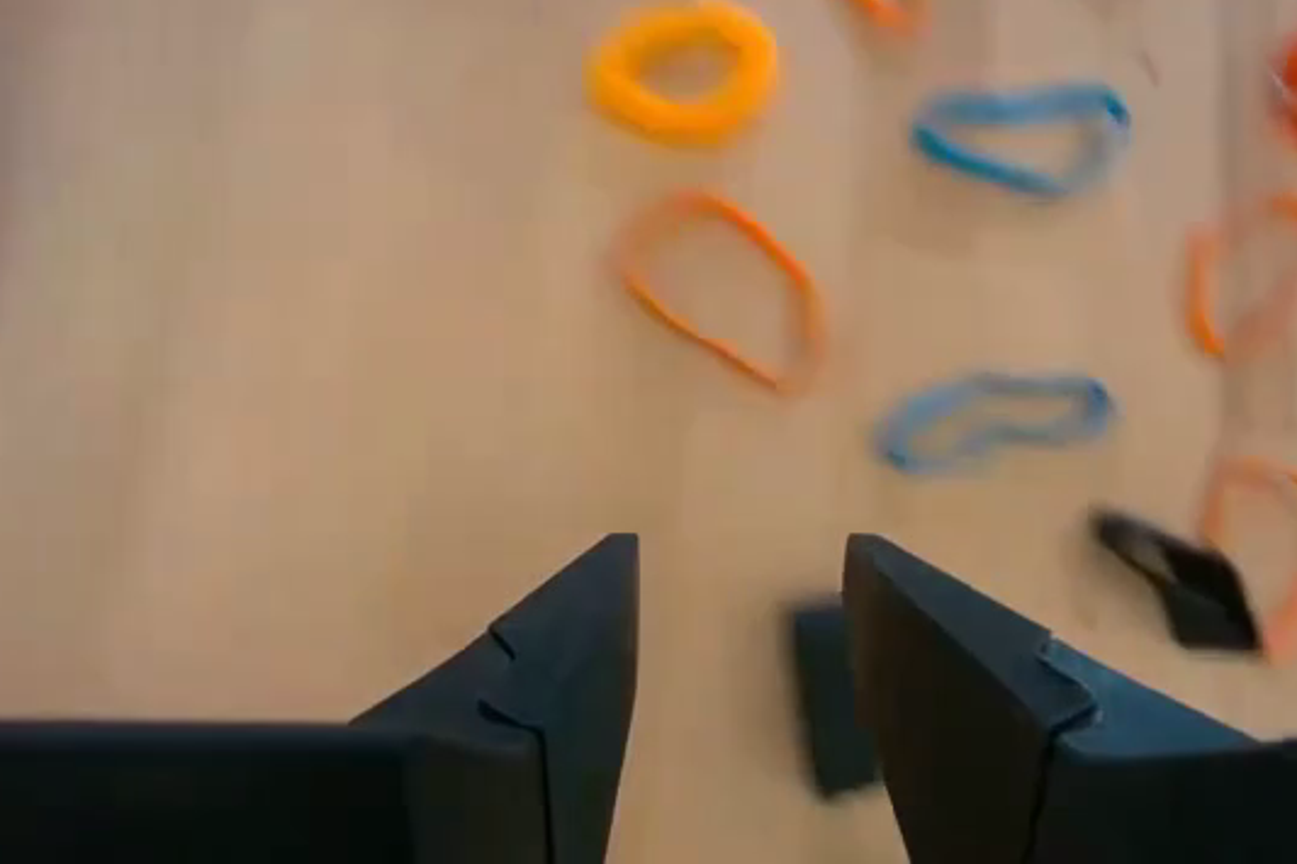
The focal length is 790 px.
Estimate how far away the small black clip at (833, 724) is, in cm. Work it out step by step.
True span ~ 5.2 cm
Edge pixels: (807, 605), (848, 792)
Span in the image = sqrt((848 - 807)**2 + (792 - 605)**2) = 191 px
Depth = focal length * true span / span in the image = 790 * 5.2 / 191 = 21.5 cm
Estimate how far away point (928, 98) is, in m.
0.265
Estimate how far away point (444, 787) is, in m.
0.040
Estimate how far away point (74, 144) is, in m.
0.213
